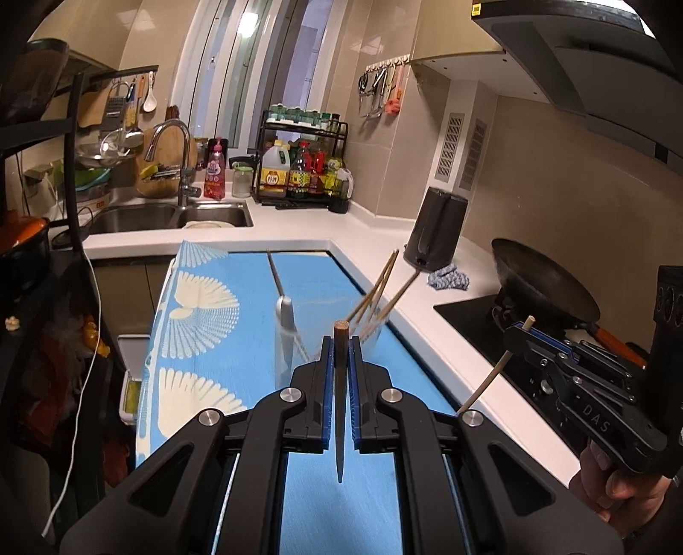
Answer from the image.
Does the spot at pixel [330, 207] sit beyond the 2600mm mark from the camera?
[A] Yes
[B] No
B
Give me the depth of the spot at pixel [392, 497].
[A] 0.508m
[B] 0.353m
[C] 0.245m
C
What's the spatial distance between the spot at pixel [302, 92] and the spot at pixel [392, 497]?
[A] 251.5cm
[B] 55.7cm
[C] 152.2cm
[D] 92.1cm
C
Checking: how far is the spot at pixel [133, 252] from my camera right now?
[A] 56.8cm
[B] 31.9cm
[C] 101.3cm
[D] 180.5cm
A
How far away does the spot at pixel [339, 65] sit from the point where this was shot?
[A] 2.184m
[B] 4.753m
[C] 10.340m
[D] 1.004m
D
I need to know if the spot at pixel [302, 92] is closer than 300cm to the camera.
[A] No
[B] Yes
B
